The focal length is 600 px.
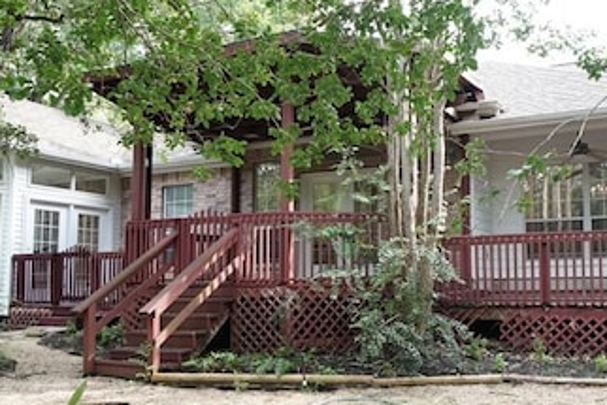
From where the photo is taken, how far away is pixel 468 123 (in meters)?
9.84

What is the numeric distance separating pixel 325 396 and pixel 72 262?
961cm

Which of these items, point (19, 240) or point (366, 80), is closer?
point (366, 80)

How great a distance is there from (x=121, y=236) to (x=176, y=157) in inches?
128

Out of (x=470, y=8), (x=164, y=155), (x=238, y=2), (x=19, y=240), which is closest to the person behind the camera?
(x=470, y=8)

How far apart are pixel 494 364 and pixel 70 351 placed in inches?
271

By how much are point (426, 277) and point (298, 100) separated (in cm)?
378

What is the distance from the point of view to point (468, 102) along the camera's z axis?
10032 millimetres

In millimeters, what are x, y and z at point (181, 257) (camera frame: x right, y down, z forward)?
(-1741, 836, 9493)

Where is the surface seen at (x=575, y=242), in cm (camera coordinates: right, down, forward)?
(359, 51, 743)

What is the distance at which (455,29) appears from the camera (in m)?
3.63

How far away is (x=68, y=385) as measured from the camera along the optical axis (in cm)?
772

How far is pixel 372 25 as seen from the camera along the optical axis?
12.0ft

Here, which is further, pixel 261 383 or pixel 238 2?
pixel 238 2

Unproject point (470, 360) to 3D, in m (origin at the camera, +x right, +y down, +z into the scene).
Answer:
(2.09, 1.99, 7.21)

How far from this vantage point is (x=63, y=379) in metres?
8.12

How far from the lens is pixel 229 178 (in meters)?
13.8

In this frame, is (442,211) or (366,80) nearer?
(366,80)

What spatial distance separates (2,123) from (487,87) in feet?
27.4

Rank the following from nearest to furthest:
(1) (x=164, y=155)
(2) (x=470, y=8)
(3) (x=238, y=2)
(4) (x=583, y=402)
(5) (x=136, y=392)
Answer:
(2) (x=470, y=8), (4) (x=583, y=402), (5) (x=136, y=392), (3) (x=238, y=2), (1) (x=164, y=155)

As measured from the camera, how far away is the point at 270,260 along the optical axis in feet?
29.1

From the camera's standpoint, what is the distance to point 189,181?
15.3m

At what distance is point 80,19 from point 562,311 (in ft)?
20.6
